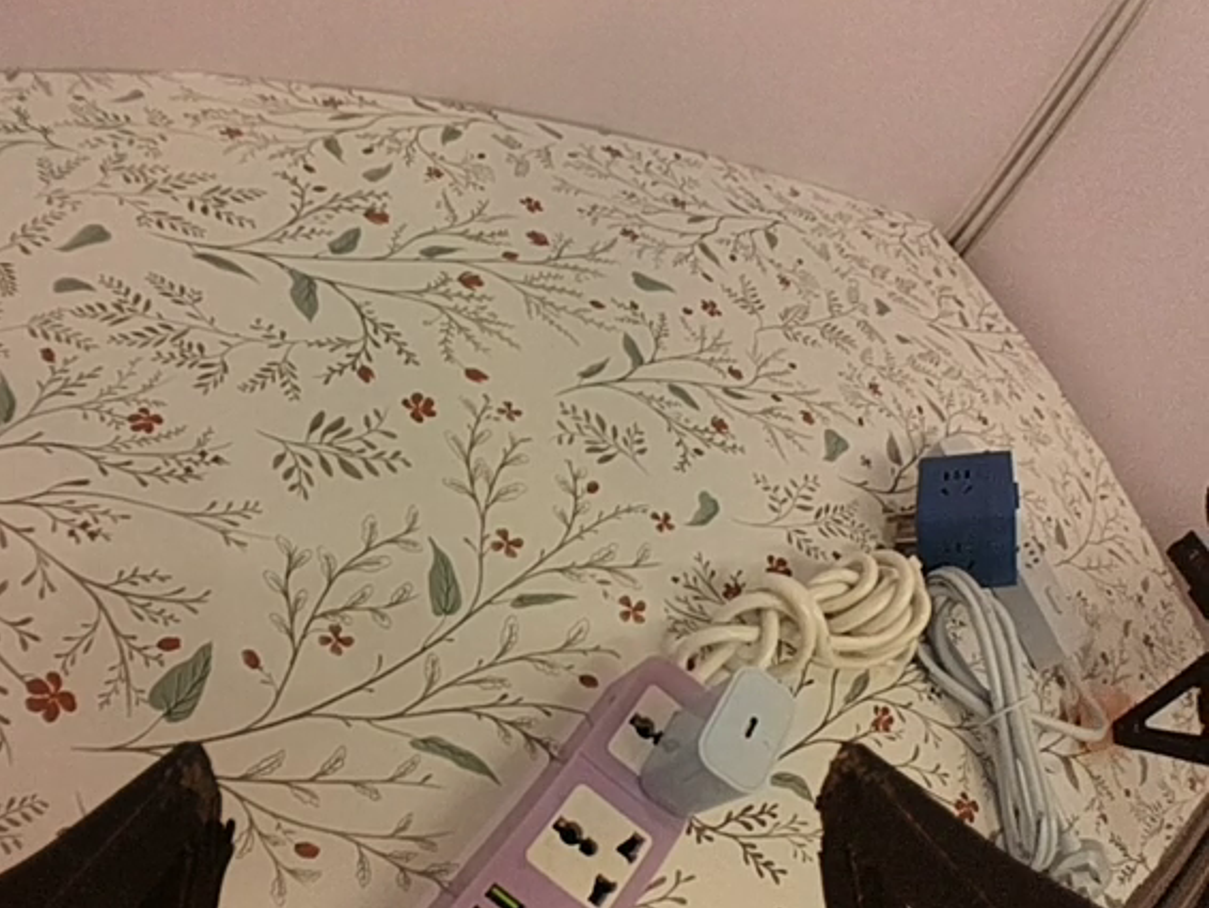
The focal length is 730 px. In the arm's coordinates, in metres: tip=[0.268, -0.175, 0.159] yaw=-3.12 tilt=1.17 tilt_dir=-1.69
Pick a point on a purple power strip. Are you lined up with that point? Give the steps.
Purple power strip: pixel (571, 859)
Going straight down, the gripper lands at: (361, 878)
Offset right in the image ≈ 0.062 m
Offset up in the image ≈ 0.009 m
Image right, in the arm's axes = (cos(yaw), sin(yaw)) = (cos(-3.12), sin(-3.12)) = (-1.000, -0.022)
Image up, in the arm's axes = (-sin(yaw), cos(yaw)) = (0.022, -1.000)
Move = offset right × image right + offset up × image up = 0.062 × (-1.000, -0.022) + 0.009 × (0.022, -1.000) = (-0.062, -0.010) m
Goal = tip + move = (0.268, -0.175) + (-0.062, -0.010) = (0.206, -0.185) m
Length of the move = √((-0.062)² + (-0.010)²) = 0.063 m
Lined up (within 0.02 m)? 0.063 ≥ 0.02, so no
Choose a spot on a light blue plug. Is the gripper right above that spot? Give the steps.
Light blue plug: pixel (718, 753)
Going straight down, the gripper lands at: (361, 878)
Offset right in the image ≈ 0.094 m
Offset up in the image ≈ 0.036 m
Image right, in the arm's axes = (cos(yaw), sin(yaw)) = (cos(-3.12), sin(-3.12)) = (-1.000, -0.022)
Image up, in the arm's axes = (-sin(yaw), cos(yaw)) = (0.022, -1.000)
Move = offset right × image right + offset up × image up = 0.094 × (-1.000, -0.022) + 0.036 × (0.022, -1.000) = (-0.093, -0.038) m
Goal = tip + move = (0.268, -0.175) + (-0.093, -0.038) = (0.175, -0.213) m
Length of the move = √((-0.093)² + (-0.038)²) = 0.100 m
Lined up (within 0.02 m)? 0.100 ≥ 0.02, so no
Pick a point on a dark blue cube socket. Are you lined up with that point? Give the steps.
Dark blue cube socket: pixel (968, 492)
Going straight down, the gripper lands at: (361, 878)
Offset right in the image ≈ 0.295 m
Offset up in the image ≈ 0.183 m
Image right, in the arm's axes = (cos(yaw), sin(yaw)) = (cos(-3.12), sin(-3.12)) = (-1.000, -0.022)
Image up, in the arm's axes = (-sin(yaw), cos(yaw)) = (0.022, -1.000)
Move = offset right × image right + offset up × image up = 0.295 × (-1.000, -0.022) + 0.183 × (0.022, -1.000) = (-0.291, -0.189) m
Goal = tip + move = (0.268, -0.175) + (-0.291, -0.189) = (-0.023, -0.364) m
Length of the move = √((-0.291)² + (-0.189)²) = 0.347 m
Lined up (within 0.02 m)? 0.347 ≥ 0.02, so no
